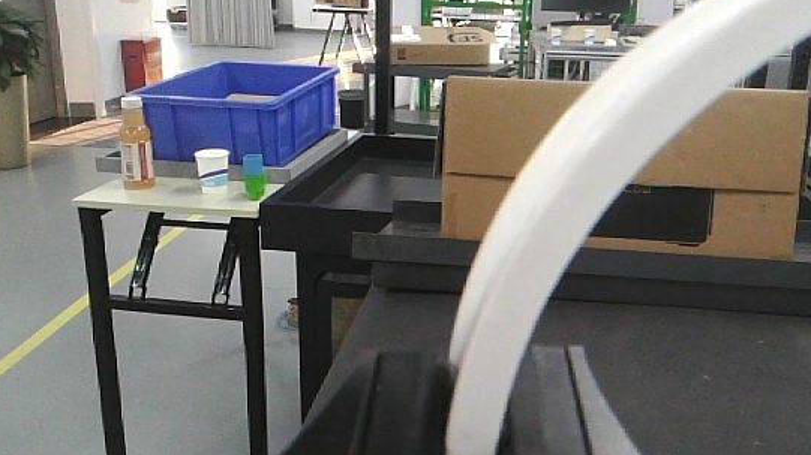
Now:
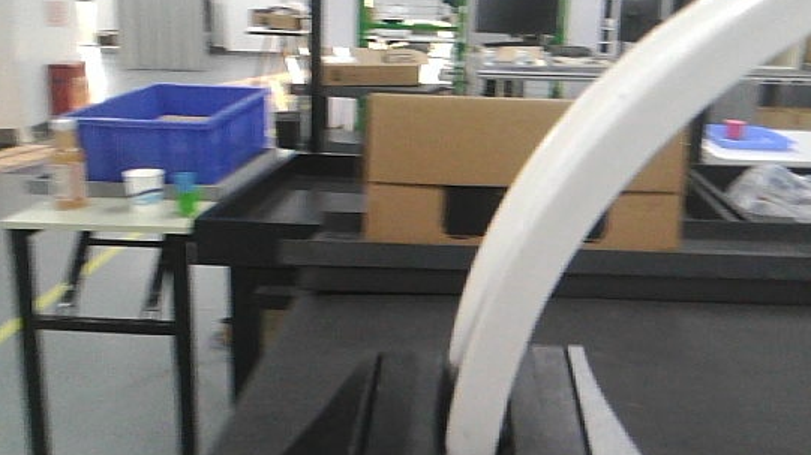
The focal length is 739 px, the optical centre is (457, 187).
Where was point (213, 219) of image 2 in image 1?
[279, 203]
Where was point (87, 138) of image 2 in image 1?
[154, 116]
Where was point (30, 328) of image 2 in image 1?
[98, 307]
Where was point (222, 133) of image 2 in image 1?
[289, 114]
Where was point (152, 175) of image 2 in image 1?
[219, 156]
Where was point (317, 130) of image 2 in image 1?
[383, 111]
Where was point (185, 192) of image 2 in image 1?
[252, 174]
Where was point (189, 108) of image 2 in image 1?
[257, 88]
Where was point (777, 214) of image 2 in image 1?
out of view
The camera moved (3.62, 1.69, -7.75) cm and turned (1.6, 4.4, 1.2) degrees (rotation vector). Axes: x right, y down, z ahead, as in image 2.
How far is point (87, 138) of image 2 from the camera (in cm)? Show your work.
Match in image 1: (154, 116)
Lens distortion: small
Corrected for the turn = (154, 116) rotated by (-1.6, -4.4, -1.2) degrees = (85, 142)
Disparity in y = 142 − 138 = 4 px, too small to triangulate
Depth ≈ 160.7 cm
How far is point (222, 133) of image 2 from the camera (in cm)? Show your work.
Match in image 1: (289, 114)
Lens distortion: small
Corrected for the turn = (289, 114) rotated by (-1.6, -4.4, -1.2) degrees = (227, 138)
Disparity in x = 227 − 222 = 5 px, too small to triangulate
Depth ≈ 167.4 cm
